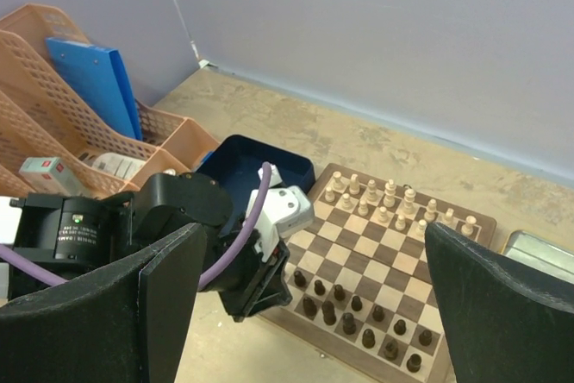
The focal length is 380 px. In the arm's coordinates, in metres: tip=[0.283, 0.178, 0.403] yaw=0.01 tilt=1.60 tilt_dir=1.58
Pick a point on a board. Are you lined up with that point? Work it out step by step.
Board: pixel (360, 254)
Spot straight below the gripper: below the image
Error right in the image: about 0.022 m
Error up in the image: about 0.200 m
Image right, in the arm's axes = (cos(yaw), sin(yaw)) = (cos(0.01), sin(0.01)) = (1.000, 0.010)
Image up, in the arm's axes = (-sin(yaw), cos(yaw)) = (-0.010, 1.000)
Move = error right * image right + error up * image up = 0.022 * (1.000, 0.010) + 0.200 * (-0.010, 1.000) = (0.020, 0.200) m
Target = tip + move = (0.283, 0.178) + (0.020, 0.200) = (0.303, 0.378) m
Distance to move = sqrt(0.020^2 + 0.200^2) = 0.201 m
Lined up (within 0.02 m)? 0.201 >= 0.02, so no
